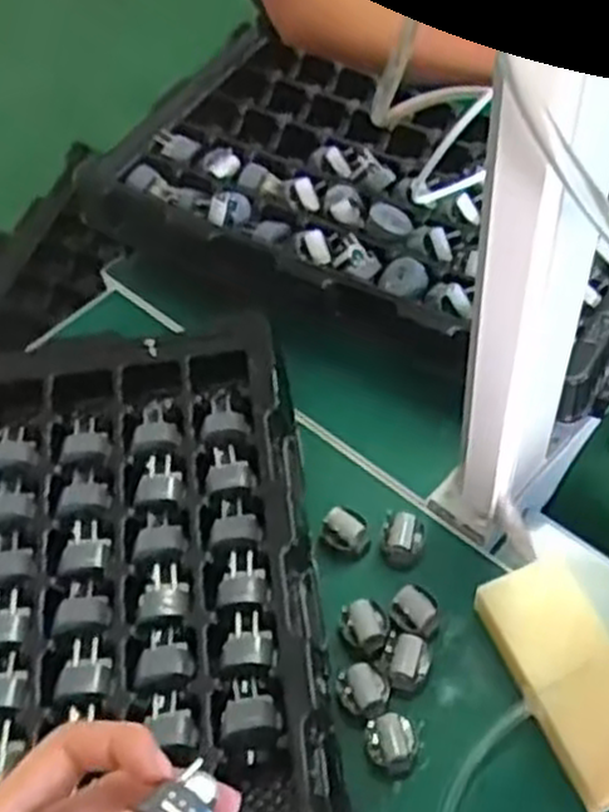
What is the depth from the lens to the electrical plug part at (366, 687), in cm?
43.3
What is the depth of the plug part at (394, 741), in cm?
42.4
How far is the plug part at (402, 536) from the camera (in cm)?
48.2
